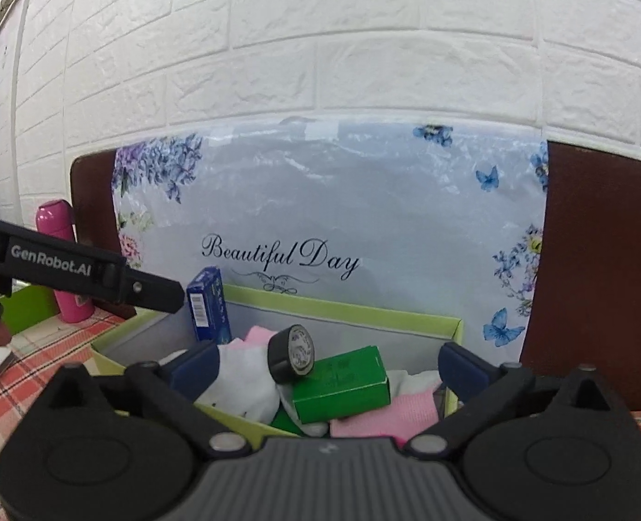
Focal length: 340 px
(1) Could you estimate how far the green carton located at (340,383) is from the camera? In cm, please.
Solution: about 22 cm
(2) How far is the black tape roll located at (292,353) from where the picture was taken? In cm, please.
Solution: about 23 cm
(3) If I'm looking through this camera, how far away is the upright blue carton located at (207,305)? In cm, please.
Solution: about 31 cm
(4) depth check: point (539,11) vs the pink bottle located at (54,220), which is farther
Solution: the pink bottle located at (54,220)
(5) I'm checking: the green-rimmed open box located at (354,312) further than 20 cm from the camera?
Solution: yes
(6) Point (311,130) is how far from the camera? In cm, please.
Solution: about 28 cm
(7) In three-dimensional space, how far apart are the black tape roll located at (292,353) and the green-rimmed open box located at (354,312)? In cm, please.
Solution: about 9 cm
